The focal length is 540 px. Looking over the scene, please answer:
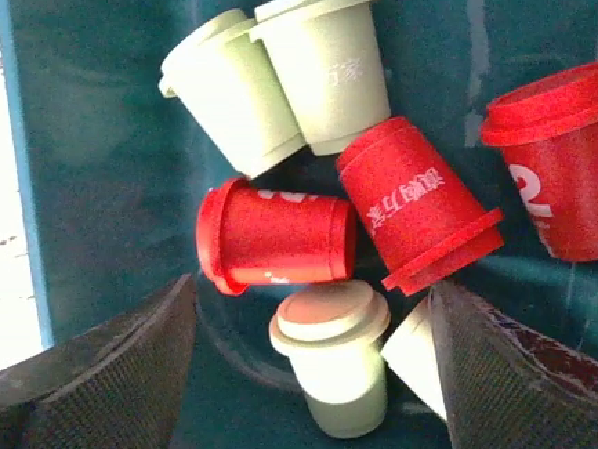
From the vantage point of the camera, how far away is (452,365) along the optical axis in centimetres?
12.0

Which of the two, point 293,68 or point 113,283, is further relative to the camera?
point 113,283

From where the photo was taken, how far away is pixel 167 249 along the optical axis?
190mm

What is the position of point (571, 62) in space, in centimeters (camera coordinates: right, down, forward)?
(7.3, -4.3, 14.2)

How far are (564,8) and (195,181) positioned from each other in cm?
12.6

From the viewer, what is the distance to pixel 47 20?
5.58 inches

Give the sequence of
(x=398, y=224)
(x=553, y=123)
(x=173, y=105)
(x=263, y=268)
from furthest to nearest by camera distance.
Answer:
(x=173, y=105), (x=263, y=268), (x=398, y=224), (x=553, y=123)

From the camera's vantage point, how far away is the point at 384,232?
0.467 ft

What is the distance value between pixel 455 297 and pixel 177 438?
0.099 meters

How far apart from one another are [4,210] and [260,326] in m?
0.134

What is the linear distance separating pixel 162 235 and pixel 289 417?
0.076 m

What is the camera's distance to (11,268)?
253 millimetres

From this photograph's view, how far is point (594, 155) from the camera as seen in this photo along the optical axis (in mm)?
117

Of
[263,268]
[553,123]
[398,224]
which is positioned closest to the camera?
[553,123]

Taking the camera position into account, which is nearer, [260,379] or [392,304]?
[392,304]

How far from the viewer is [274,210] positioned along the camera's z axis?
15.8cm

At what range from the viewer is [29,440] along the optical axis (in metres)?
0.064

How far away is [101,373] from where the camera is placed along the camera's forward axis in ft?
0.278

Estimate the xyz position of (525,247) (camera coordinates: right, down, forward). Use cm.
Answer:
(6.7, 0.7, 15.7)

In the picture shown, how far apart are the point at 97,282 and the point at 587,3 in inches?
6.19

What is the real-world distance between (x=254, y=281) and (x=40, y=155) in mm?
67

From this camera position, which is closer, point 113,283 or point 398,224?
point 398,224

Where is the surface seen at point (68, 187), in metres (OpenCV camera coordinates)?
(-0.064, -0.010, 0.153)
